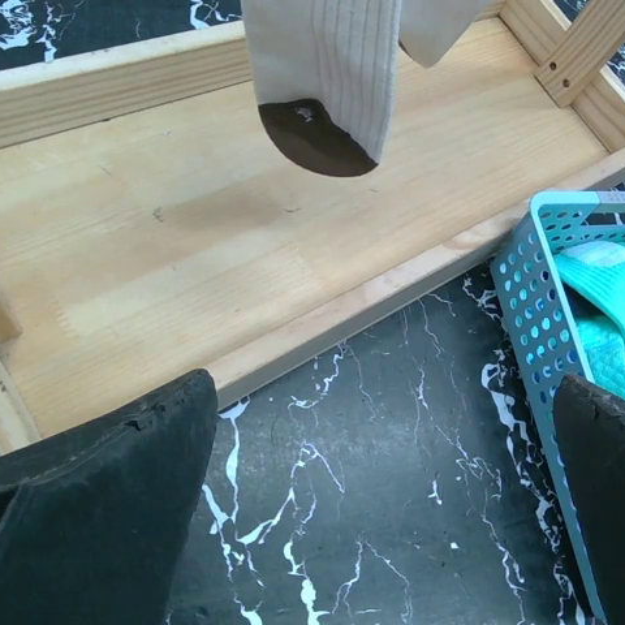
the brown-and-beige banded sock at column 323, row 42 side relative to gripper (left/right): left
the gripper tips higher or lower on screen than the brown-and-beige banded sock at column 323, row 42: lower
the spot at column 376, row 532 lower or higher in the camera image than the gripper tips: lower
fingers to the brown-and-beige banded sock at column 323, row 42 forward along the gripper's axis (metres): 0.16
